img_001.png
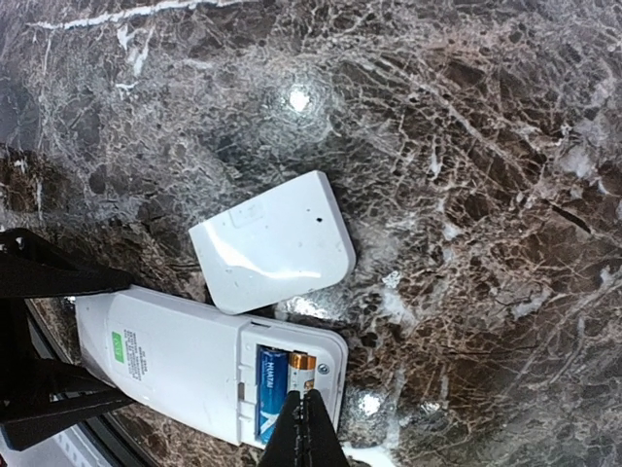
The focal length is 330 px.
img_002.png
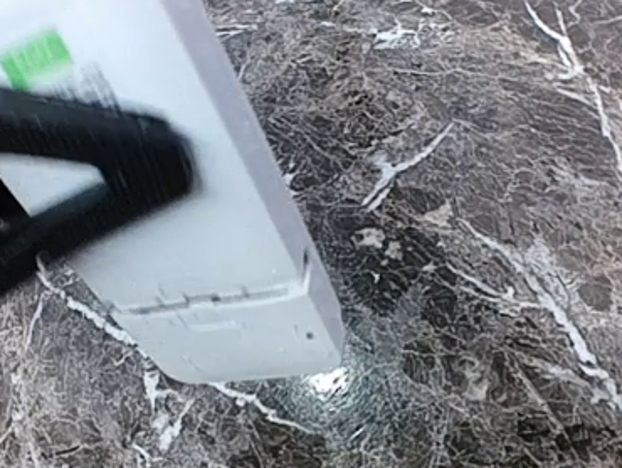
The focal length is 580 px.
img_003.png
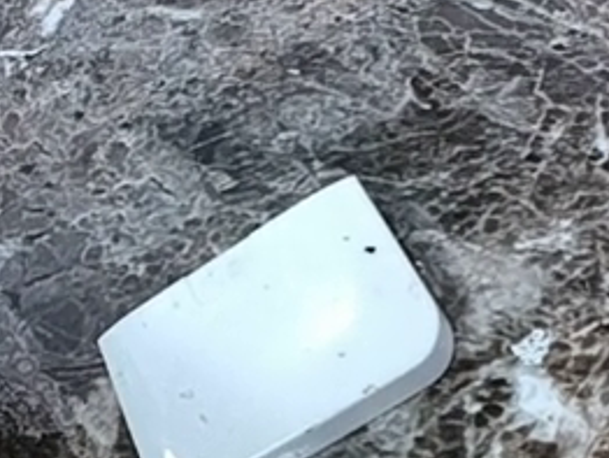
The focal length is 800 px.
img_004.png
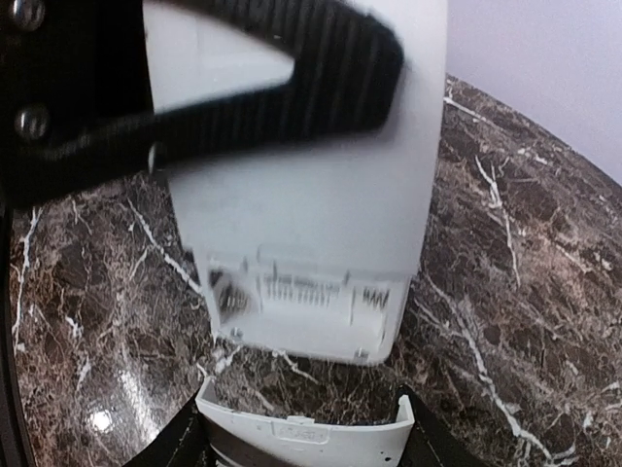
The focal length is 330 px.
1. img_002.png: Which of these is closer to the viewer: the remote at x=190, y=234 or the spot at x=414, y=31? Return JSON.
{"estimate": "remote at x=190, y=234"}
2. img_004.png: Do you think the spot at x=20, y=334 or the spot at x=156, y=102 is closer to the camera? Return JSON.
{"estimate": "spot at x=156, y=102"}
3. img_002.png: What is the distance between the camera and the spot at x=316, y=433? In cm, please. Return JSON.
{"estimate_cm": 23.3}
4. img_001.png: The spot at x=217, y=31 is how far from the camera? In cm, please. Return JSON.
{"estimate_cm": 12.4}
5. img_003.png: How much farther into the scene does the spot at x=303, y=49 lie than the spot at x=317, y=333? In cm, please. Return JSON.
{"estimate_cm": 4.3}
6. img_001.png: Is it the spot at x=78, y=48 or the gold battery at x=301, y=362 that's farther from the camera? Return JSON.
{"estimate": "spot at x=78, y=48"}
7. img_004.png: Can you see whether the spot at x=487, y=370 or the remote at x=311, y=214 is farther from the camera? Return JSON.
{"estimate": "spot at x=487, y=370"}
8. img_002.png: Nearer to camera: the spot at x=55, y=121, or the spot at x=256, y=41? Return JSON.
{"estimate": "spot at x=55, y=121"}
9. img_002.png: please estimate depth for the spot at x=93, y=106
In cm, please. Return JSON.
{"estimate_cm": 9.6}
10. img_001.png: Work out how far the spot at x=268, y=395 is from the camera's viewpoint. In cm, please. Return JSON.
{"estimate_cm": 11.0}
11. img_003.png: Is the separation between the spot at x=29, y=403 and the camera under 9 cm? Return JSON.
{"estimate": false}
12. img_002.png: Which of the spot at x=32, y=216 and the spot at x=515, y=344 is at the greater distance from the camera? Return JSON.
{"estimate": "spot at x=515, y=344"}
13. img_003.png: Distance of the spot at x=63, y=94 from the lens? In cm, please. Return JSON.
{"estimate_cm": 19.0}
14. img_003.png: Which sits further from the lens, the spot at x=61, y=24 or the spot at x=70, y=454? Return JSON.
{"estimate": "spot at x=61, y=24"}
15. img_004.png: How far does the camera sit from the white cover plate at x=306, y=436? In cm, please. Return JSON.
{"estimate_cm": 7.2}
